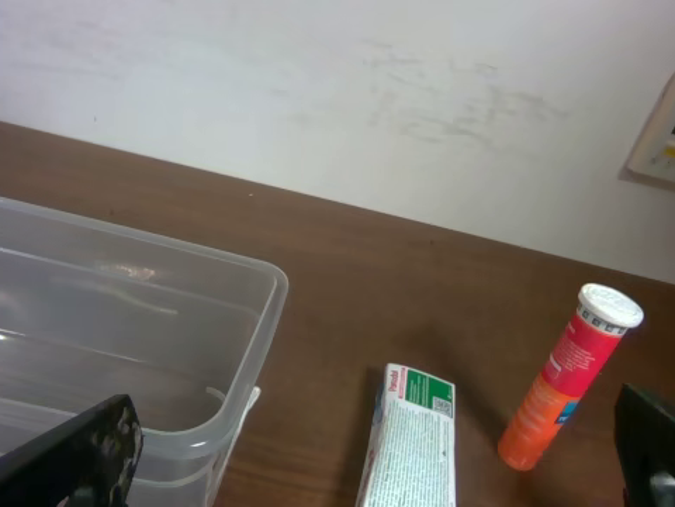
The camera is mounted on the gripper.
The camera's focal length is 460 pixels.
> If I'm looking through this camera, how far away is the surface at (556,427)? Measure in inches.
Depth: 11.1 inches.
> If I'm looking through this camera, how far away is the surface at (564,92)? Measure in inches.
Depth: 20.8 inches.
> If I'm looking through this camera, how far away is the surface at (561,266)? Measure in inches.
Depth: 23.8 inches.
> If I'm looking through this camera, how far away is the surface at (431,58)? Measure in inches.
Depth: 20.9 inches.
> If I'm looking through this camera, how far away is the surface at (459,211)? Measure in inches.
Depth: 24.3 inches.
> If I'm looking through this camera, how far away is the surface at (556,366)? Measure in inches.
Depth: 10.5 inches.
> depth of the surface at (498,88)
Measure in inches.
It's about 21.1 inches away.
